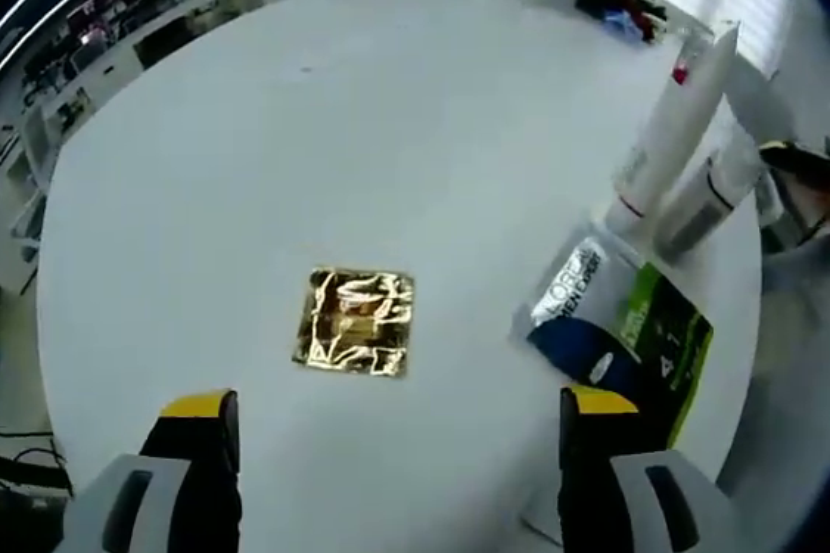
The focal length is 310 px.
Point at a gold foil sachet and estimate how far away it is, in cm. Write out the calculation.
Location: (357, 322)
Edge pixels: (304, 315), (409, 326)
Apparent size = √((409 − 304)² + (326 − 315)²) = 106 px
Real size ≈ 6.3 cm
Distance = focal length × real size ÷ apparent size = 310 × 6.3 ÷ 106 = 18.4 cm
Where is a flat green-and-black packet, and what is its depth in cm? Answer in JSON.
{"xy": [625, 325], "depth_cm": 15.8}
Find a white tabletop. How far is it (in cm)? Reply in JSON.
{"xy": [330, 118], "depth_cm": 27.3}
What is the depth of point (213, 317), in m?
0.18
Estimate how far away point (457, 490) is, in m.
0.13
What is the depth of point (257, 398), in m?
0.16
